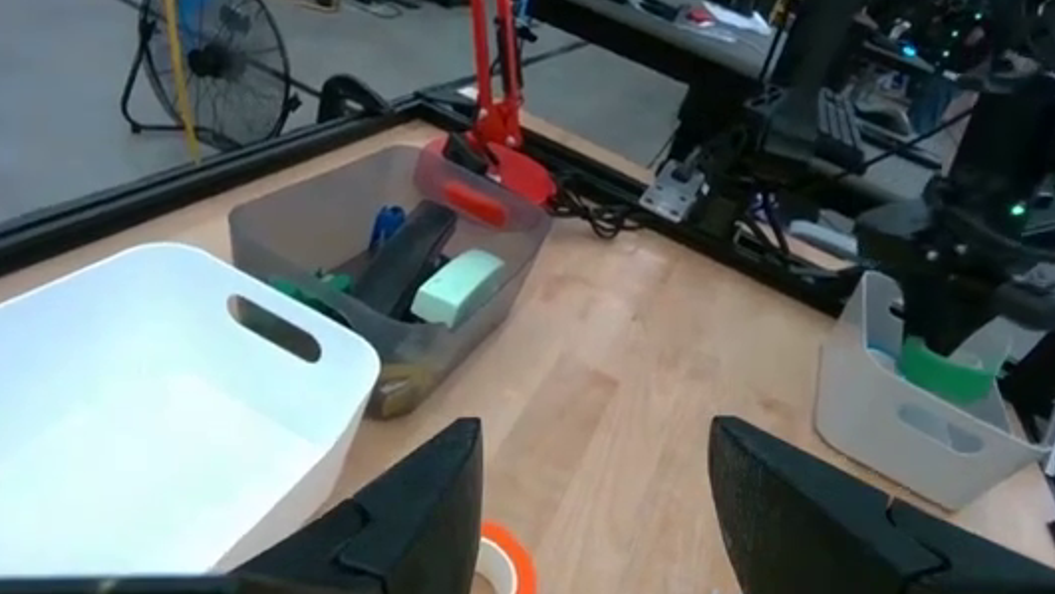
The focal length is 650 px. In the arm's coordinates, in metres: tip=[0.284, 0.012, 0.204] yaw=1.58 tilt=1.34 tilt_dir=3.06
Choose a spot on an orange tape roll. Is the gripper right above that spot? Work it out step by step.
Orange tape roll: pixel (503, 561)
Where the gripper would land: below the picture
Gap right in the picture ≈ 0.039 m
Gap up in the picture ≈ 0.113 m
Picture right, in the arm's axes = (cos(yaw), sin(yaw)) = (cos(1.58), sin(1.58)) = (-0.009, 1.000)
Picture up, in the arm's axes = (-sin(yaw), cos(yaw)) = (-1.000, -0.009)
Move = gap right × picture right + gap up × picture up = 0.039 × (-0.009, 1.000) + 0.113 × (-1.000, -0.009) = (-0.113, 0.038) m
New position = tip + move = (0.284, 0.012) + (-0.113, 0.038) = (0.171, 0.050) m
Length of the move = √((-0.113)² + 0.038²) = 0.119 m
Lined up (within 0.02 m)? 0.119 ≥ 0.02, so no
